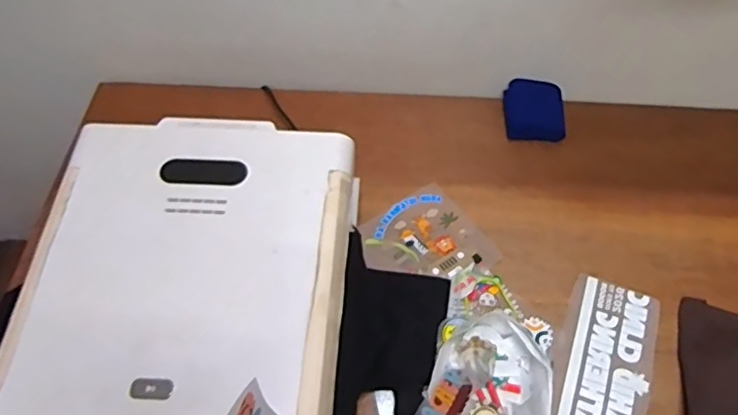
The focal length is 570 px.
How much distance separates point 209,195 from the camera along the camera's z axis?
80.0 centimetres

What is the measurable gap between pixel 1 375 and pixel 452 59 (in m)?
0.850

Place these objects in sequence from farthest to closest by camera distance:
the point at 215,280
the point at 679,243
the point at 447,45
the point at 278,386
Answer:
1. the point at 447,45
2. the point at 679,243
3. the point at 215,280
4. the point at 278,386

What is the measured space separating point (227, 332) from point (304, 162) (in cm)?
26.1

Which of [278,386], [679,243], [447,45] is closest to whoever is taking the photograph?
[278,386]

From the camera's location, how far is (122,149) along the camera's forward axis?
84.1 cm

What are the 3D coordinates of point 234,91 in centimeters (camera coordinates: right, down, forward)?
(-26.8, -23.2, 116.8)

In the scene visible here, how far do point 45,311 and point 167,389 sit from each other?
19.7cm

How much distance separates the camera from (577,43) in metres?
1.030

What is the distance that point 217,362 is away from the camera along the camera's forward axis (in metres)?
0.685

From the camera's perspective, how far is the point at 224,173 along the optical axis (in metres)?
0.820

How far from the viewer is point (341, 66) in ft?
3.722

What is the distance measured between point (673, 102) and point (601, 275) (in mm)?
410

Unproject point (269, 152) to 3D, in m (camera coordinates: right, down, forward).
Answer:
(-0.142, -0.079, 0.834)

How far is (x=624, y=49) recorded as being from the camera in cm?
102.8

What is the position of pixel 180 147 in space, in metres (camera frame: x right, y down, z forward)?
(-0.270, -0.085, 0.838)

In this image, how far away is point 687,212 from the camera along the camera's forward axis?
97.1 cm

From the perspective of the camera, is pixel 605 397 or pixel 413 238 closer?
pixel 605 397

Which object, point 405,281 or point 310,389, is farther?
point 405,281

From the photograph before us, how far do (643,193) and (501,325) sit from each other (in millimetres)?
384

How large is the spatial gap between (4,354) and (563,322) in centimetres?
76.3

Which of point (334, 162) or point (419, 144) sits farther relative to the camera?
point (419, 144)

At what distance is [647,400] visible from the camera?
801mm
